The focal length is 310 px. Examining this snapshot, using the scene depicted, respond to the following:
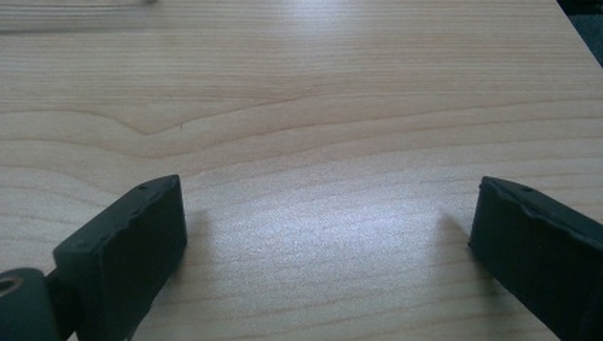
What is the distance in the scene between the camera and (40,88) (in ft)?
0.420

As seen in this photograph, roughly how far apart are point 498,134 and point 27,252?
171mm

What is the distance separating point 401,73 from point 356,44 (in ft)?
0.083

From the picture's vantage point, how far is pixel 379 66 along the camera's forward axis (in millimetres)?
136

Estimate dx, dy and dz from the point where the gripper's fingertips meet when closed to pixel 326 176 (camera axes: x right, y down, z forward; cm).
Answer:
(0.0, -0.4, -0.1)

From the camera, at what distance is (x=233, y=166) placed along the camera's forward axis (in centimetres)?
11.2

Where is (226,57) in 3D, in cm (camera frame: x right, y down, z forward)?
(-3.3, -5.0, 13.8)

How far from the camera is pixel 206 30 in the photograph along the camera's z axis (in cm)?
14.6

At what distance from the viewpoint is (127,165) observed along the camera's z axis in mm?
112

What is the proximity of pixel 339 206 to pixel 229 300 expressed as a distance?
1.80 inches

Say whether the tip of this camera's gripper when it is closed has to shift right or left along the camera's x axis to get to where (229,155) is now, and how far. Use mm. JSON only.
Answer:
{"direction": "left", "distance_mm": 35}

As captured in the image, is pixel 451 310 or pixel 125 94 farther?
pixel 125 94

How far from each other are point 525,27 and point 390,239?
0.433 ft

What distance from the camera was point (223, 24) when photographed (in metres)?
0.148

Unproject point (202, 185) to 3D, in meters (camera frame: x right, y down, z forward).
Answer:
(-0.035, 0.005, 0.110)

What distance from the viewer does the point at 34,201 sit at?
0.105 meters

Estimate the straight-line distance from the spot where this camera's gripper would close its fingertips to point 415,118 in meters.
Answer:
0.048

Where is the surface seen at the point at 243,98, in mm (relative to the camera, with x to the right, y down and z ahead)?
(-23, -29, 127)

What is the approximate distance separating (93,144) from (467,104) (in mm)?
149

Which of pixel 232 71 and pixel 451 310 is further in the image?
pixel 232 71

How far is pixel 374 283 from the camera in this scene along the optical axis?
0.312 ft

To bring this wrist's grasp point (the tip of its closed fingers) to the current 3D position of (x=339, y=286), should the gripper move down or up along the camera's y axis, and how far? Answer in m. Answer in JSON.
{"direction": "down", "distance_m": 0.029}

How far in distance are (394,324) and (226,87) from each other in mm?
107

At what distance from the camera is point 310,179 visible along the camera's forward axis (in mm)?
111

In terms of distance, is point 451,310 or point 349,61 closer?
point 451,310
